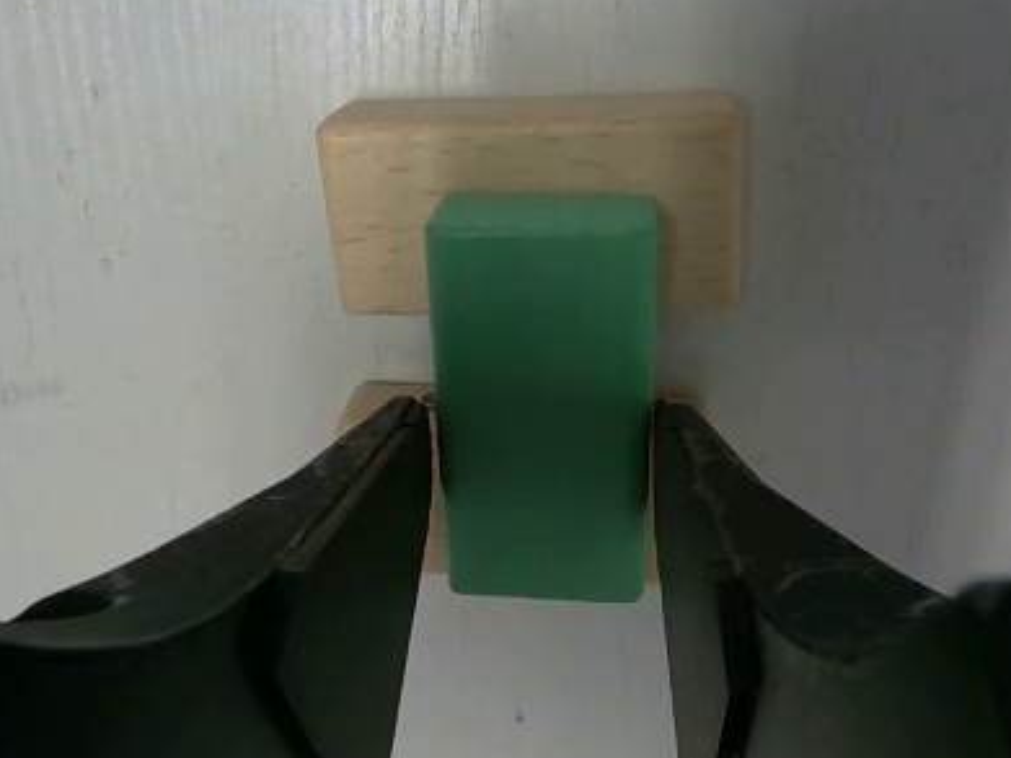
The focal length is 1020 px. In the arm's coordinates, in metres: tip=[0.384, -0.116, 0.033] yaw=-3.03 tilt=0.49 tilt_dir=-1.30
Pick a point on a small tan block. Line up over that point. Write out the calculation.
Small tan block: at (673, 146)
Where the gripper would land: (538, 426)
Error right in the image ≈ 0.018 m
Error up in the image ≈ 0.040 m
Image right, in the arm's axes = (cos(yaw), sin(yaw)) = (cos(-3.03), sin(-3.03)) = (-0.994, -0.111)
Image up, in the arm's axes = (-sin(yaw), cos(yaw)) = (0.111, -0.994)
Move = error right × image right + error up × image up = 0.018 × (-0.994, -0.111) + 0.040 × (0.111, -0.994) = (-0.013, -0.042) m
Goal = tip + move = (0.384, -0.116) + (-0.013, -0.042) = (0.371, -0.158) m
Length of the move = √((-0.013)² + (-0.042)²) = 0.044 m
Already lined up (within 0.02 m)? 0.044 ≥ 0.02, so no
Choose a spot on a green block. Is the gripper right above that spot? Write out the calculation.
Green block: at (539, 278)
Where the gripper would land: (538, 426)
Error right in the image ≈ 0.001 m
Error up in the image ≈ 0.025 m
Image right, in the arm's axes = (cos(yaw), sin(yaw)) = (cos(-3.03), sin(-3.03)) = (-0.994, -0.111)
Image up, in the arm's axes = (-sin(yaw), cos(yaw)) = (0.111, -0.994)
Move = error right × image right + error up × image up = 0.001 × (-0.994, -0.111) + 0.025 × (0.111, -0.994) = (0.002, -0.025) m
Goal = tip + move = (0.384, -0.116) + (0.002, -0.025) = (0.386, -0.141) m
Length of the move = √(0.002² + (-0.025)²) = 0.025 m
Lined up (within 0.02 m)? 0.025 ≥ 0.02, so no
